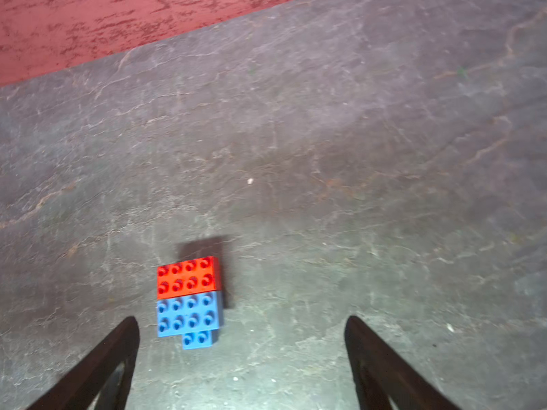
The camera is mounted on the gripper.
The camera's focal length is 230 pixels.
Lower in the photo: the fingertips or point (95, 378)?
Point (95, 378)

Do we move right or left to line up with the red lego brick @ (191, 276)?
Left

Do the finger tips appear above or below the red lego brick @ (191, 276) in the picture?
Below

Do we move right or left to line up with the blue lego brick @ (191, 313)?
Left

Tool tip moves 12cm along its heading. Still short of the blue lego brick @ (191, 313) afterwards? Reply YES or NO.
NO

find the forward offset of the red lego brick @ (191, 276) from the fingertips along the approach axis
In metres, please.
About 0.115m

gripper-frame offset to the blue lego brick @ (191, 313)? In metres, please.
Left: 0.050m, down: 0.104m and forward: 0.092m

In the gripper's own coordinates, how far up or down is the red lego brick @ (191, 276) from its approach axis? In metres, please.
Down: 0.082m

